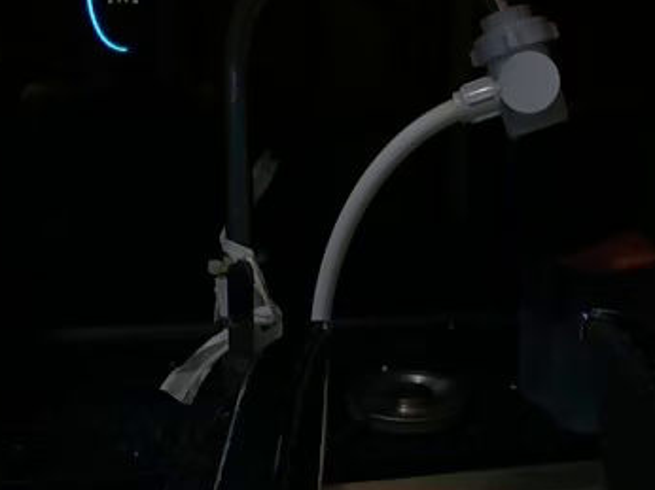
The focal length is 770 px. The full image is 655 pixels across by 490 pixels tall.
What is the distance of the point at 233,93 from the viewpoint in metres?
0.450

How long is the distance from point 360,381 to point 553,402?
0.135 m

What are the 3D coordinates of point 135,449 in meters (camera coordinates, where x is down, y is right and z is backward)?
(0.128, -0.120, -0.495)

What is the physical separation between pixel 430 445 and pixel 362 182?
19.8cm

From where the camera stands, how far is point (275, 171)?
51.4 cm

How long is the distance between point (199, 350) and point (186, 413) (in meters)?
0.098

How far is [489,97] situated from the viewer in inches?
14.23

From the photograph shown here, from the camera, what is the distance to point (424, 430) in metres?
0.504

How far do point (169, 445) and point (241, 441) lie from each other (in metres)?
0.442

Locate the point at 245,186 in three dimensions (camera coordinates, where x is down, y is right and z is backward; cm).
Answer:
(-3.6, -4.9, -46.6)

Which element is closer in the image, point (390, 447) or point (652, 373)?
point (652, 373)

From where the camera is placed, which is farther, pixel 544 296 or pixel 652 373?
pixel 544 296

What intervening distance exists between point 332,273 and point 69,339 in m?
0.218

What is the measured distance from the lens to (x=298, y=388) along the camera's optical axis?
88mm

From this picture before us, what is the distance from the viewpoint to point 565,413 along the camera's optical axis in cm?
50.7

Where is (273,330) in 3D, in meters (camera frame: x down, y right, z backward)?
(0.049, -0.031, -0.456)

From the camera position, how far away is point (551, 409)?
0.517 m

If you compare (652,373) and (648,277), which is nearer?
(652,373)

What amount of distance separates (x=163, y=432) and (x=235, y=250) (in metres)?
0.134

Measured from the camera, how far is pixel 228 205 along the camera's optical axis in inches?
18.58

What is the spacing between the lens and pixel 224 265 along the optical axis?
48.2 cm
